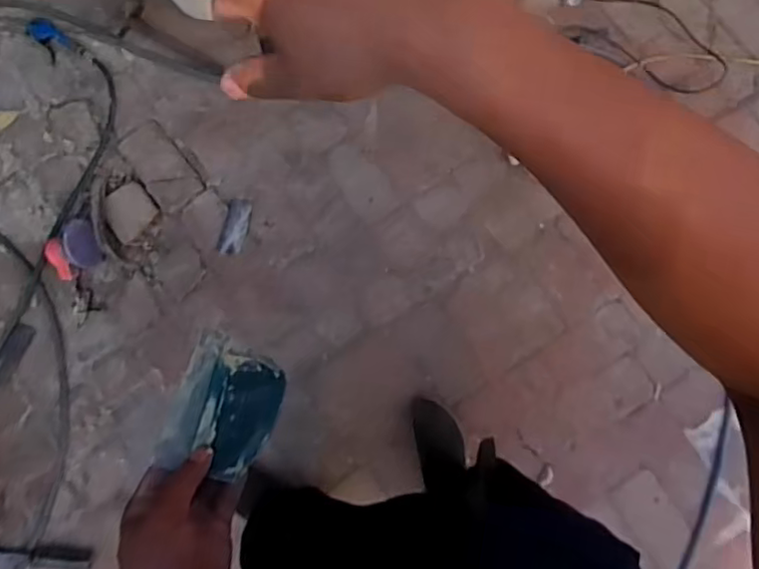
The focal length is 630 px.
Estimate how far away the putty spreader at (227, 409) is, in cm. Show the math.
Edge pixels: (223, 337), (171, 470)
Actual size ≈ 13.1 cm
Size in pixels = √((223 - 171)² + (470 - 337)²) = 143 px
Distance from the camera = focal length × actual size / size in pixels = 630 × 13.1 / 143 = 57.7 cm
